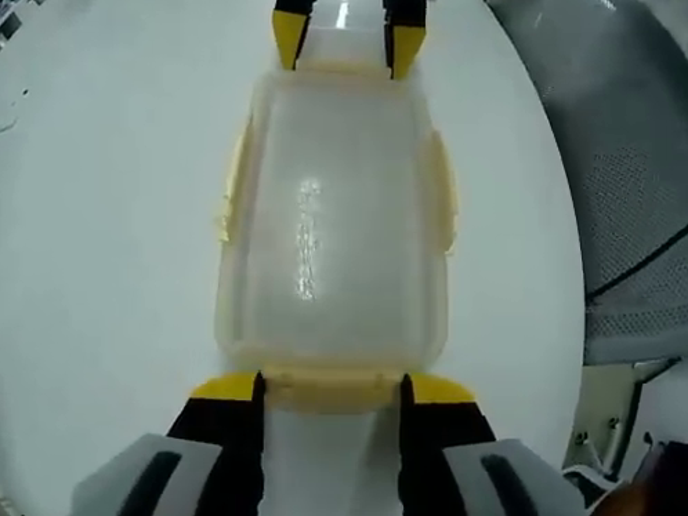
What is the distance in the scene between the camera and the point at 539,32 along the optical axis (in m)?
0.21

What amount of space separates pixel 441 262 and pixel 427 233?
0.056 feet

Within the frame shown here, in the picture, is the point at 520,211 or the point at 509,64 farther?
the point at 509,64

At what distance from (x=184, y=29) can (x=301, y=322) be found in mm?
269

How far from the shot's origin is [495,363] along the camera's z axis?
0.14 metres

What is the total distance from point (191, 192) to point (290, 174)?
57 mm

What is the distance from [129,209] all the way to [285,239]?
3.89 inches

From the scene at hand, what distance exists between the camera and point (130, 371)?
0.12 m

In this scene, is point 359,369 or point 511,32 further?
point 511,32

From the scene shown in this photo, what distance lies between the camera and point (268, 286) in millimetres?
137

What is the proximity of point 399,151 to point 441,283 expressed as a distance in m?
0.08

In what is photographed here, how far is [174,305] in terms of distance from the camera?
12.9 centimetres

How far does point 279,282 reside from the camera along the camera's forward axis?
0.14 metres

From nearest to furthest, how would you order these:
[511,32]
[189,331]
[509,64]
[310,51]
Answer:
[189,331] < [310,51] < [509,64] < [511,32]

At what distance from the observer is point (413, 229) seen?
0.493ft

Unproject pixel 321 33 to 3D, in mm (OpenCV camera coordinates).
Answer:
(-17, -176, 180)

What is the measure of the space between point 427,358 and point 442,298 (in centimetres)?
3.1

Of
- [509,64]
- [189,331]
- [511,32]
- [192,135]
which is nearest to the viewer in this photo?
[189,331]

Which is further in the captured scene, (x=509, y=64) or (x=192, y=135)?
(x=509, y=64)

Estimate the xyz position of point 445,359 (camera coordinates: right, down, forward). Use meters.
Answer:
(0.052, 0.053, 0.138)

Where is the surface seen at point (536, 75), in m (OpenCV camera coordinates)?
(0.227, -0.206, 0.232)

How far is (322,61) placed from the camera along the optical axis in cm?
17.1

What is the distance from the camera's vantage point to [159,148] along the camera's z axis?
0.478ft
